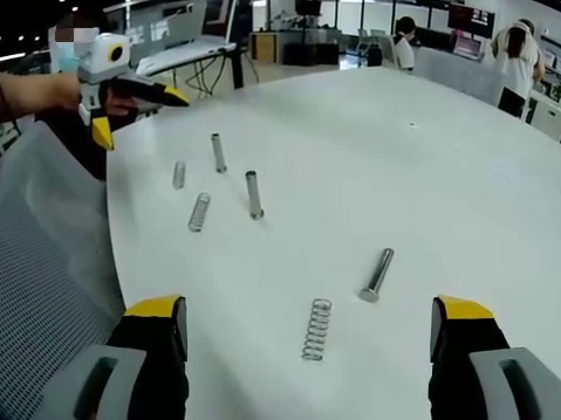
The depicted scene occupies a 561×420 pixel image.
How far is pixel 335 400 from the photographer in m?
0.140

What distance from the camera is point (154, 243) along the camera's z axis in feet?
0.863

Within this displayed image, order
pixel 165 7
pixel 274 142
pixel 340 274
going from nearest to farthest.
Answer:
1. pixel 340 274
2. pixel 274 142
3. pixel 165 7

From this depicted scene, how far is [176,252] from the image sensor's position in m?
0.254

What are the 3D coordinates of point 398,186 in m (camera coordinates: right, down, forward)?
(0.165, -0.032, 0.319)

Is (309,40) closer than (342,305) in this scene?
No

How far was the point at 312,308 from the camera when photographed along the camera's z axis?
20.2 cm

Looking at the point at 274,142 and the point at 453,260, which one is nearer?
the point at 453,260

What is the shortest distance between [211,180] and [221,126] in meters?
0.196

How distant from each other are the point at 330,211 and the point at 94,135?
0.969ft

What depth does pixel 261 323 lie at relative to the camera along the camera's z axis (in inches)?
7.65

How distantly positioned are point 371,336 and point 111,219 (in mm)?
348

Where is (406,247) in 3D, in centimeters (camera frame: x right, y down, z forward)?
(13.5, 4.2, 24.1)

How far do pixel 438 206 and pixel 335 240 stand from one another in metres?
0.158

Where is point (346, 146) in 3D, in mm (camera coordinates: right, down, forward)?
(112, -108, 405)

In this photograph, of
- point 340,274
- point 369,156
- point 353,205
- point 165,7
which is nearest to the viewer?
point 340,274

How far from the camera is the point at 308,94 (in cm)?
64.8

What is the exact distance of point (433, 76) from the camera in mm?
856

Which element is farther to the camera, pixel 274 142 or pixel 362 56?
pixel 362 56

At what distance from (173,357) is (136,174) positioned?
0.383 metres

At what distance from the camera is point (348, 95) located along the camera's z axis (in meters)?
0.640

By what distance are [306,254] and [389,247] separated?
0.089 metres

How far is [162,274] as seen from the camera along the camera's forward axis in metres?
0.232
